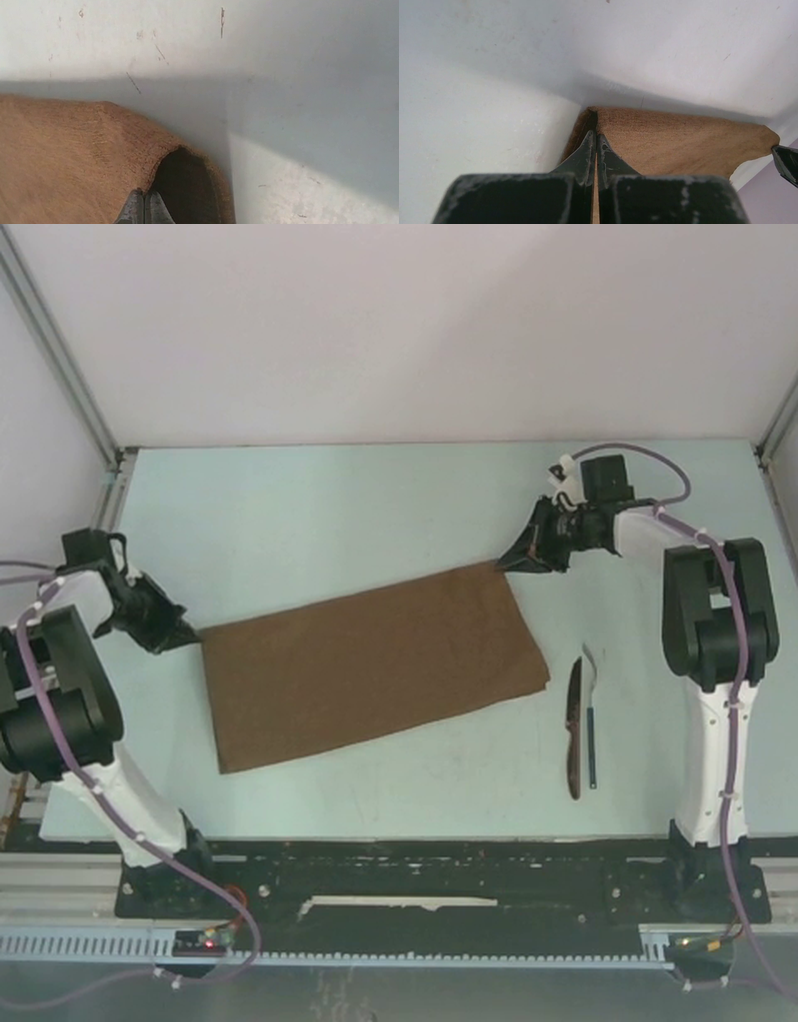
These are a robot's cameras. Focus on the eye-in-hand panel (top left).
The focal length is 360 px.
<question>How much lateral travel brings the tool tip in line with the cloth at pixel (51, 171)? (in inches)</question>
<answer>left 3.0in</answer>
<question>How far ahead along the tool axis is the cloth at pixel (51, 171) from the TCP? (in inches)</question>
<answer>3.5in</answer>
